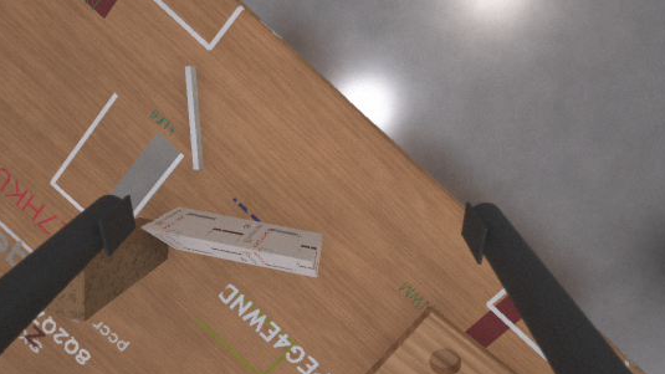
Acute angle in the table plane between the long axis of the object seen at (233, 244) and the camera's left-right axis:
8 degrees
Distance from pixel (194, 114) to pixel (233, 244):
0.08 meters
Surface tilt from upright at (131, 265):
0 degrees
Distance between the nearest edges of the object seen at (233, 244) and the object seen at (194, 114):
0.03 meters
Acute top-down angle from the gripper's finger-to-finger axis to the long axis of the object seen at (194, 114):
87 degrees
